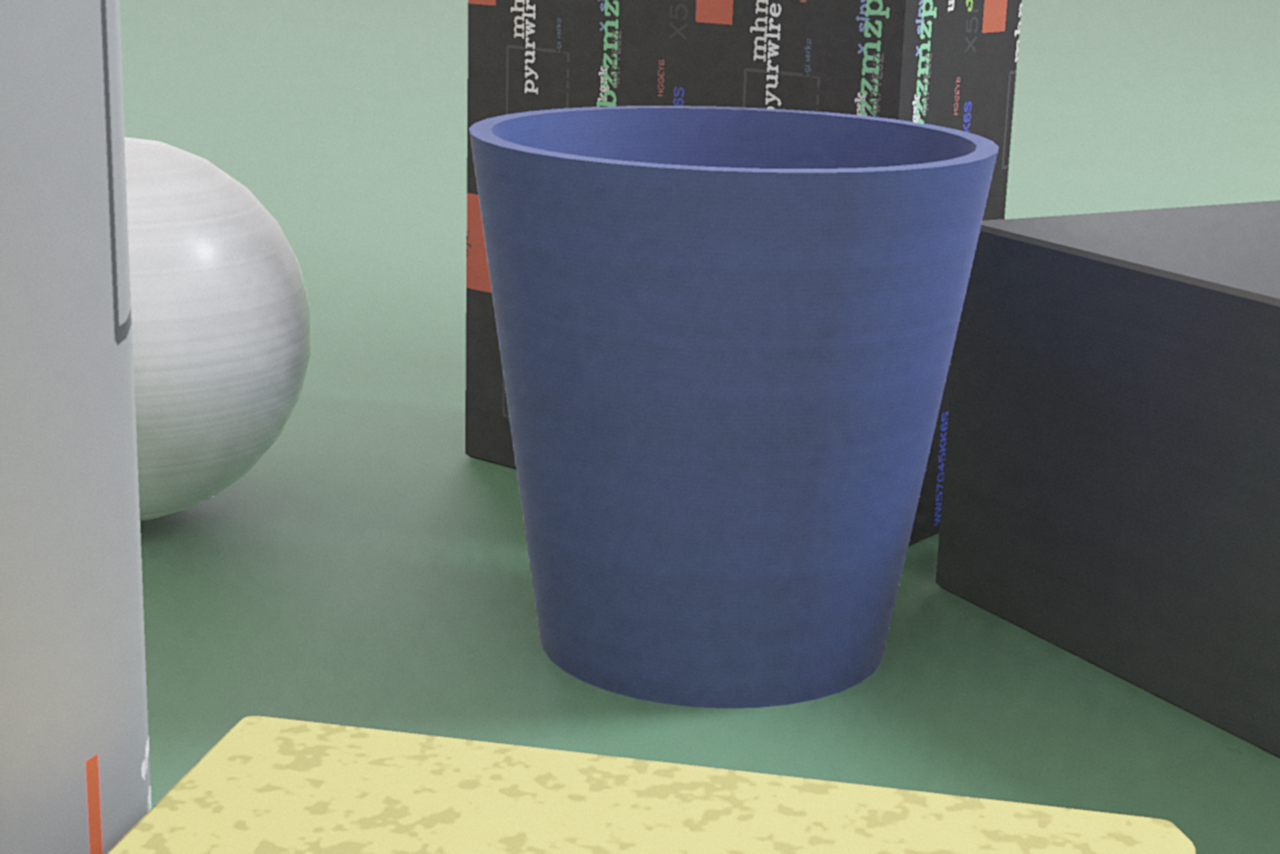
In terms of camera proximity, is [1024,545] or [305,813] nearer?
[305,813]

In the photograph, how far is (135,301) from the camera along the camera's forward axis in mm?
311

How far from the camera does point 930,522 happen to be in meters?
0.349

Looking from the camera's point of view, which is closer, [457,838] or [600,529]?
[457,838]

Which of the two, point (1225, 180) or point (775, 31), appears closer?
point (775, 31)

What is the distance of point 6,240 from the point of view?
16.4 centimetres

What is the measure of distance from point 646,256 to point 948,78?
96mm

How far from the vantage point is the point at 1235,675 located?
0.269 m

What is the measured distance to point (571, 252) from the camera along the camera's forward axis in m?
0.256

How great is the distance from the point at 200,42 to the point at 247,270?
1069mm

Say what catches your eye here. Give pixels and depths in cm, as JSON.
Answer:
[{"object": "cup", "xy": [723, 381], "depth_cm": 25.5}]

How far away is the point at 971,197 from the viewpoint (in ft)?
0.864

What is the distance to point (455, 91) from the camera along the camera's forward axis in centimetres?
107.6

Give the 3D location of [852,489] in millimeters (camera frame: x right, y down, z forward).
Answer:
(29, 8, 267)

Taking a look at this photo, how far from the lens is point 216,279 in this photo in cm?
31.9

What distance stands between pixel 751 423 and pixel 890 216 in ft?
0.106

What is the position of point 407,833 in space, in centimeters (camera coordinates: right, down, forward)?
(-2.1, 3.7, 17.7)

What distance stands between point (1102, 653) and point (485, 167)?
11.6cm
